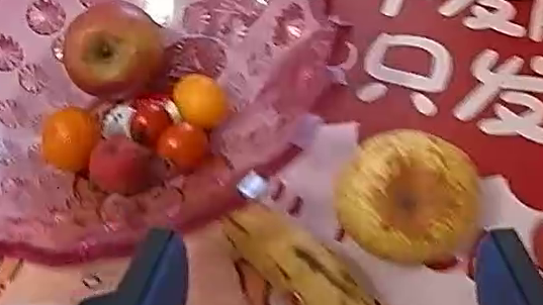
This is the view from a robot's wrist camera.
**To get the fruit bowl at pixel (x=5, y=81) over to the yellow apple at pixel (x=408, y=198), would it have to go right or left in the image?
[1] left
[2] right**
2

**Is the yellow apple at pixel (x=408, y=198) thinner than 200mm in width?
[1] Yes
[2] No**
1

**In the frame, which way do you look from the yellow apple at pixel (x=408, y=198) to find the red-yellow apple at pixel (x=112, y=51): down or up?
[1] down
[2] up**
2

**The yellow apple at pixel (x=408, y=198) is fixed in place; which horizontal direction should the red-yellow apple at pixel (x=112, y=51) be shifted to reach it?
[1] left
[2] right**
2

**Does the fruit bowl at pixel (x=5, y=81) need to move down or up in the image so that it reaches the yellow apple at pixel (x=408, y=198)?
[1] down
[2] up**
1

